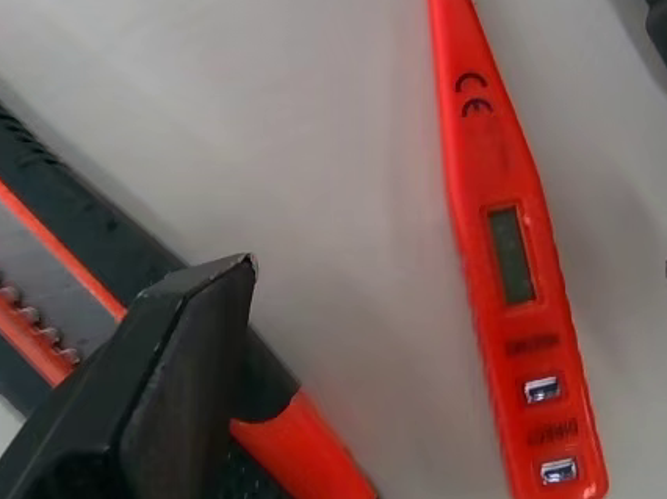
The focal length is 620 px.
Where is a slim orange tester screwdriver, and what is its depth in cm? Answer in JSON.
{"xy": [508, 233], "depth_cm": 11.0}
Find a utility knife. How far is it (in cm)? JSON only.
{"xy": [61, 297], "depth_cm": 10.6}
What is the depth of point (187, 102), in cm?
11.9
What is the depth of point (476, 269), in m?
0.110
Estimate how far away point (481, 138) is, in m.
0.111
